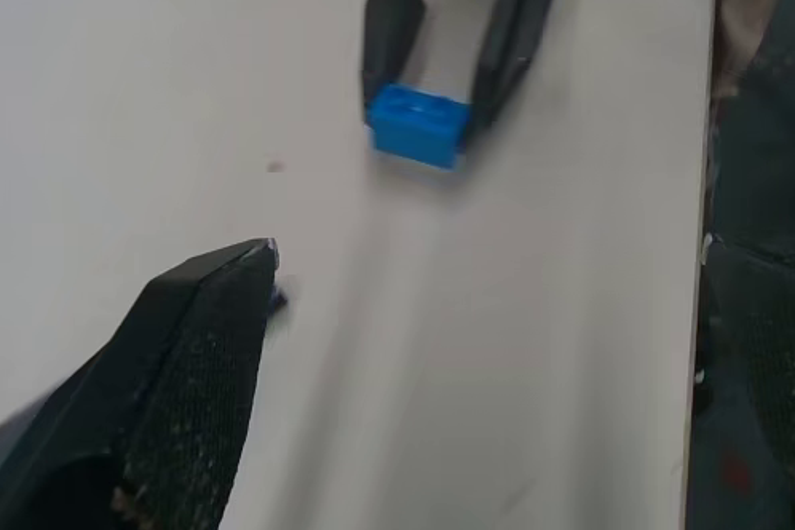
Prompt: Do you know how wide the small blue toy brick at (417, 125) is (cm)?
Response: Around 2.5 centimeters, I'd say.

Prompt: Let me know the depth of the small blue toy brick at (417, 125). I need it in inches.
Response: It's 8.9 inches away.

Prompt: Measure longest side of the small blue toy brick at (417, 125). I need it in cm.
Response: It comes to about 3.5 centimeters.

